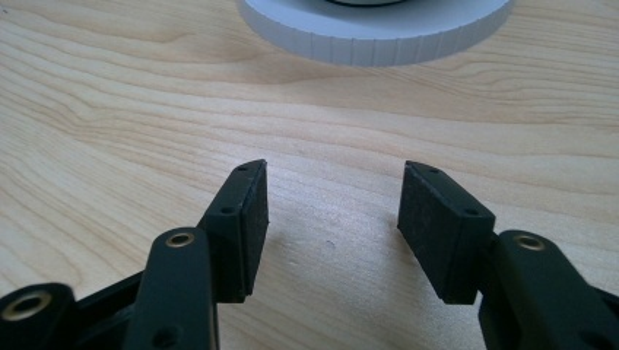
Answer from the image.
Which of pixel [100, 19] and pixel [278, 32] is at the front, depth-wise? Pixel [278, 32].
Farther one, pixel [302, 63] or pixel [281, 201]? Pixel [302, 63].
Pixel [511, 120] — depth? Roughly 13.3 cm.
Estimate the distance from the camera to pixel [78, 286]. Roughly 10.9 cm.
